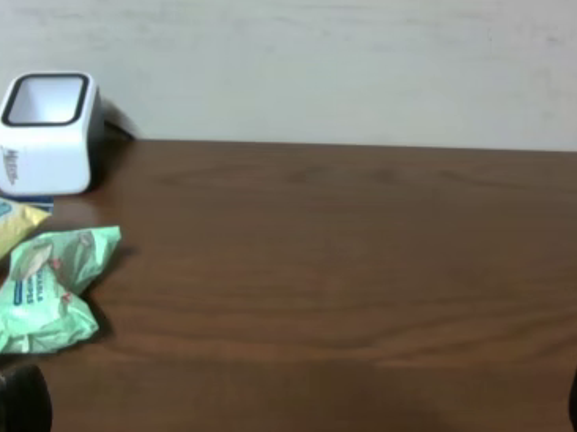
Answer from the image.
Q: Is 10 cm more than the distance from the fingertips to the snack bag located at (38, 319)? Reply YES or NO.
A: NO.
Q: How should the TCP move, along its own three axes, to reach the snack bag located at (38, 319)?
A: Left: 15.7 cm, then down: 10.7 cm, then forward: 17.8 cm.
